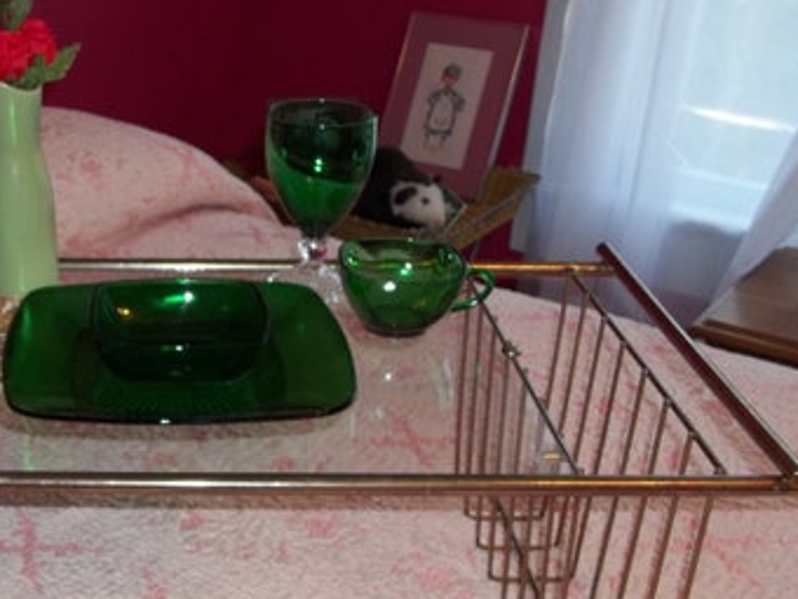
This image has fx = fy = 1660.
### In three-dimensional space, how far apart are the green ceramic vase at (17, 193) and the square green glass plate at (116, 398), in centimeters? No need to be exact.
around 21 cm

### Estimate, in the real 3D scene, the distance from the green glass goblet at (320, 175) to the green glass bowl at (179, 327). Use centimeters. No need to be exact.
around 16 cm

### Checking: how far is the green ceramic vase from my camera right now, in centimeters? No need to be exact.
around 116 cm

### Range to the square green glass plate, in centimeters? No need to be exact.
around 102 cm

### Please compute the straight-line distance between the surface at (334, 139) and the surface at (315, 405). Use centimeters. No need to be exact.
around 25 cm

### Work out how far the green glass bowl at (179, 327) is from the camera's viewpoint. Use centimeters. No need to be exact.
around 110 cm

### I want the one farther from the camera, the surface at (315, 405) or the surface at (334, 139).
the surface at (334, 139)

